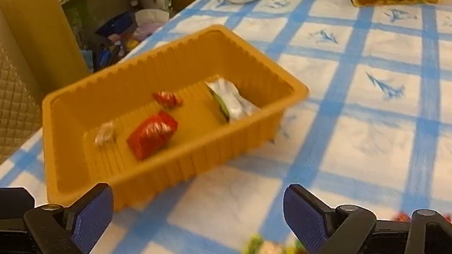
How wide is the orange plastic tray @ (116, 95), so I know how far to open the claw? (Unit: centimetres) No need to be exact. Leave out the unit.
27
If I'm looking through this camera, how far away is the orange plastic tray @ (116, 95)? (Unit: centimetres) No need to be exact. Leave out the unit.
47
